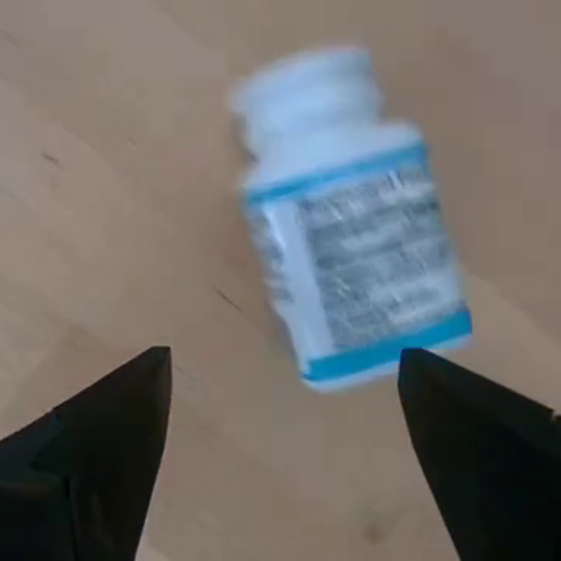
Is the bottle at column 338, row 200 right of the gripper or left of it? Right
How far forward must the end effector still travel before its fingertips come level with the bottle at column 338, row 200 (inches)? About 1.5 in
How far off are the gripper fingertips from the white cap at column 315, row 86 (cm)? About 7.9 cm
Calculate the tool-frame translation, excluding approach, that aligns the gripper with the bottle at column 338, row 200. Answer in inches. 0.6 in right / 1.1 in up
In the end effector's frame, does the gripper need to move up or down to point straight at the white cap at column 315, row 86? Up
